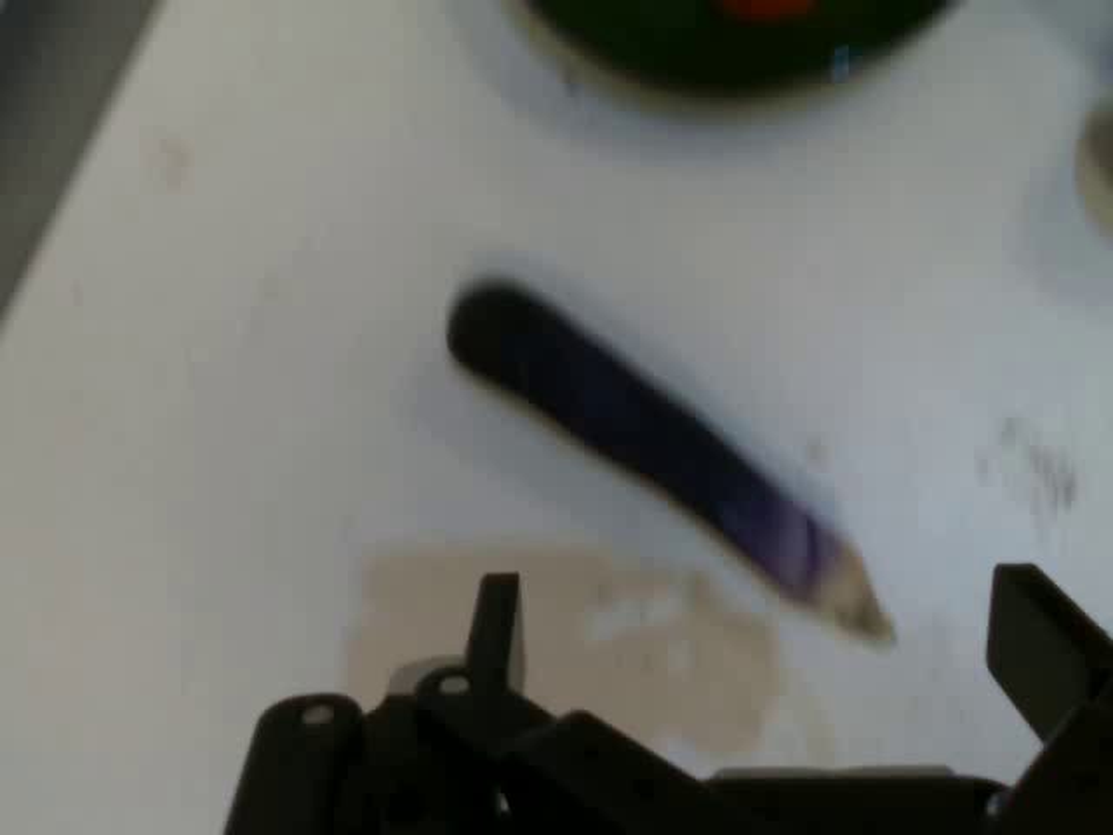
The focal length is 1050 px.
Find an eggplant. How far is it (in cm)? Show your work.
Pixel: (654, 446)
Edge pixels: (455, 299), (879, 600)
Apparent span = √((879 − 455)² + (600 − 299)²) = 520 px
Actual span ≈ 20.2 cm
Depth = focal length × actual span ÷ apparent span = 1050 × 20.2 ÷ 520 = 40.8 cm
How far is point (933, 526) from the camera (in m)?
0.405
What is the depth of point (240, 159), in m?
0.470
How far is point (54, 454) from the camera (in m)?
0.469
